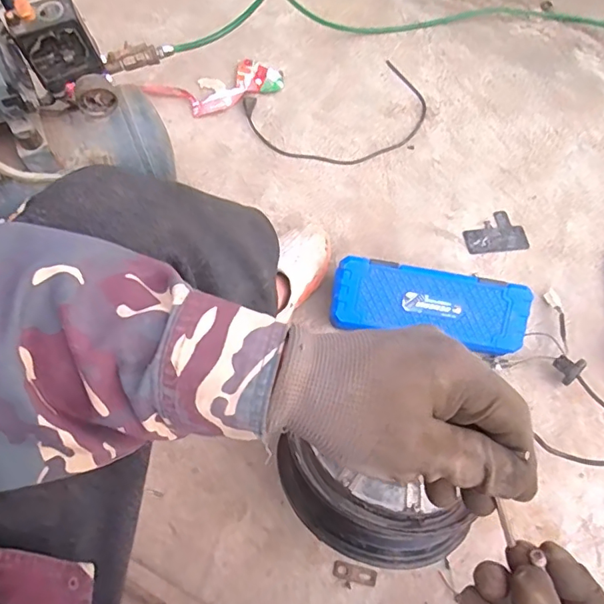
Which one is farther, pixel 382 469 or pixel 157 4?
pixel 157 4

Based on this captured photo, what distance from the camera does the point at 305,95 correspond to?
3.337 feet

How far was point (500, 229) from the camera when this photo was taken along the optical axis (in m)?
0.933

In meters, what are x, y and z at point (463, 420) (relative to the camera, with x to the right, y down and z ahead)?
(0.079, 0.058, 0.245)

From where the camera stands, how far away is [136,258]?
31.5 cm

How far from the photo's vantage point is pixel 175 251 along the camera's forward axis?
0.365m

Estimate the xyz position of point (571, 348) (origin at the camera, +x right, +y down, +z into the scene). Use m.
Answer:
(0.447, 0.077, 0.828)

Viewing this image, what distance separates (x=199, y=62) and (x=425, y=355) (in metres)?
0.976

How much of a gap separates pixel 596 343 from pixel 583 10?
35.06 inches

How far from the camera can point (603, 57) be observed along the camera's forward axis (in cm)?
112.4

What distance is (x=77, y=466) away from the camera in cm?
30.0

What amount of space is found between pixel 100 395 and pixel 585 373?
81.3 centimetres

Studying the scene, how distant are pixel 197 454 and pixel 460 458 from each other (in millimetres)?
613

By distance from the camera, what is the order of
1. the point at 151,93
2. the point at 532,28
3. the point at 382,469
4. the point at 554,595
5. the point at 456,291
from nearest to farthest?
the point at 382,469 → the point at 554,595 → the point at 456,291 → the point at 151,93 → the point at 532,28

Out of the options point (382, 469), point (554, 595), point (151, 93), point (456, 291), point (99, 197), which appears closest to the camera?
point (382, 469)

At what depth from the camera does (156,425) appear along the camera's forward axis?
279 mm

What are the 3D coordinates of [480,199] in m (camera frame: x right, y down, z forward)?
(0.341, -0.197, 0.952)

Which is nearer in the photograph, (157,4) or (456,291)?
(456,291)

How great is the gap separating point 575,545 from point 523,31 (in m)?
1.061

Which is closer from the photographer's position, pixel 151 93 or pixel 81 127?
pixel 81 127

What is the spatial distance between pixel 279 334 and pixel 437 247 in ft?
2.332

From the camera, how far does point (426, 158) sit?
0.979m

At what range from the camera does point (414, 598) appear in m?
0.701
